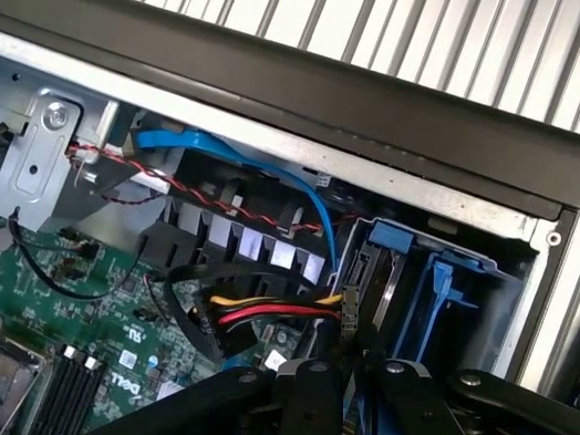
Distance of the disk at (368, 279) from the lens, in centimeters? about 18.4 cm
What's the camera depth reading for the spot at pixel (287, 163), in centimeters? about 18.6 cm
Which sits closer to the camera, the spot at pixel (265, 276) or the spot at pixel (359, 11), in this frame? the spot at pixel (265, 276)
Depth of the spot at pixel (559, 175) from the viewer, in centimeters? about 15.1 cm
For this image, determine the depth of the spot at pixel (3, 123). Answer in centimeters. about 29.1 cm
